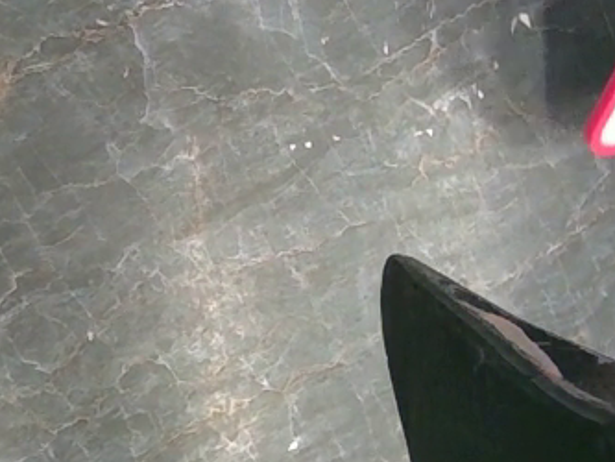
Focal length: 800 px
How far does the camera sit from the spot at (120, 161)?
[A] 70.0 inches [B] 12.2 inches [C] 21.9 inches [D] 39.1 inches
[B] 12.2 inches
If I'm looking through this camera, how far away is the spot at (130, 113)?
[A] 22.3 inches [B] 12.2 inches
[B] 12.2 inches
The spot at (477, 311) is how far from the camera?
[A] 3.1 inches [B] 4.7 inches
[B] 4.7 inches
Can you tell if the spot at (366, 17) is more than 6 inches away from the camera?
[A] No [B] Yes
[B] Yes
